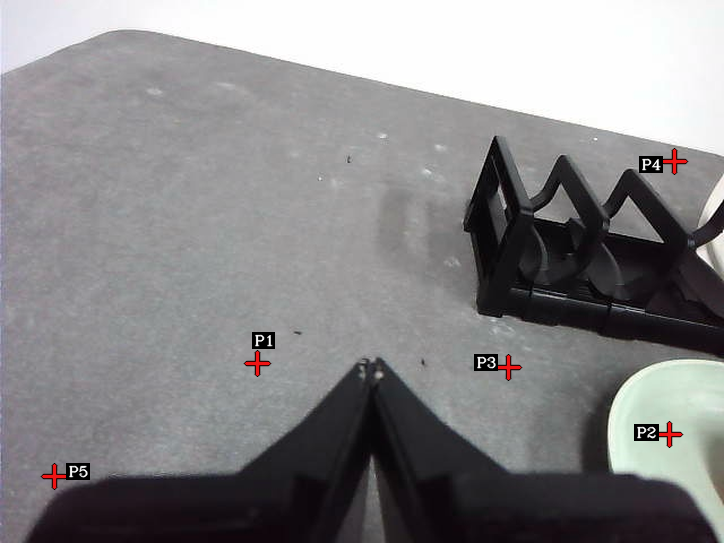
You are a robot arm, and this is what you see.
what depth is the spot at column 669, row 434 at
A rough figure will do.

0.27m.

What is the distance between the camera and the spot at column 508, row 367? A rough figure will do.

0.30m.

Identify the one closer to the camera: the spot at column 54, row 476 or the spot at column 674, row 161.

The spot at column 54, row 476.

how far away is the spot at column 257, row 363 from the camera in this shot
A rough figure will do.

0.26m.

